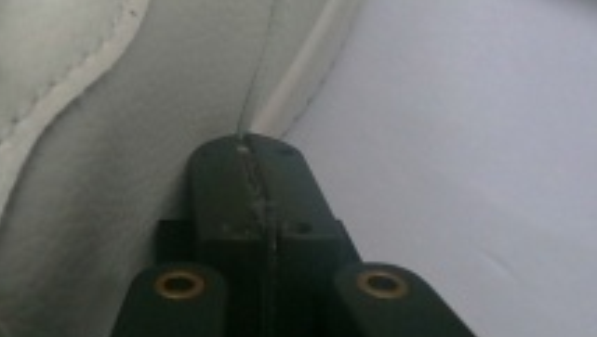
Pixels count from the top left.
Tell me the distance from the viewpoint to pixel [428, 240]. 14.1 centimeters
I'd like to know the distance between pixel [428, 240] and pixel [15, 112]. 9.9 centimeters
Along the viewing direction, how far away is pixel [514, 218]? 14.4 centimeters
